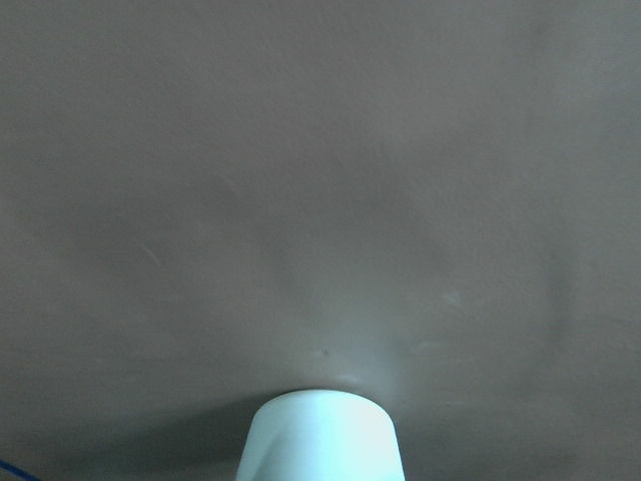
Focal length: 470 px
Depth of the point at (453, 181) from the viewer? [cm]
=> 10.6
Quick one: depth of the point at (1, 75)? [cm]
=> 9.2
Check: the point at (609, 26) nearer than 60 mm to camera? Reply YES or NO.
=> NO
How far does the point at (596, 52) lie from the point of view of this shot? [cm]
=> 8.5
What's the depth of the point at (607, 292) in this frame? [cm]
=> 13.1
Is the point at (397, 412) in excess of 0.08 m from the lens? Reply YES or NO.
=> YES
